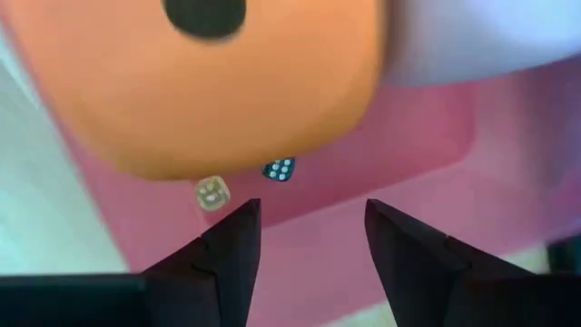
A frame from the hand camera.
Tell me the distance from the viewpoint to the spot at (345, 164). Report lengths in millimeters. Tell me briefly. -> Maybe 152 mm.
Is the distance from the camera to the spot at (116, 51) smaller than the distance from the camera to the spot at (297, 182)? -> Yes
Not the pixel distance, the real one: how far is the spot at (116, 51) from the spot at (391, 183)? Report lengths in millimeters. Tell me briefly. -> My estimate is 142 mm.
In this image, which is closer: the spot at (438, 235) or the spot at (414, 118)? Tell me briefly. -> The spot at (438, 235), it seems.
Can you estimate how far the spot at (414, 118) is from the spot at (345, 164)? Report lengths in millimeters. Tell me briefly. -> Approximately 44 mm.
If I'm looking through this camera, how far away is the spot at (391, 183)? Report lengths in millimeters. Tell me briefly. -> 160 mm from the camera.
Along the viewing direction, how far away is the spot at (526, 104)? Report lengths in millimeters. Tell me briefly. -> It's 164 mm away.
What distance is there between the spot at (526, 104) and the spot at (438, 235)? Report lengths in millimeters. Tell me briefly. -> My estimate is 139 mm.
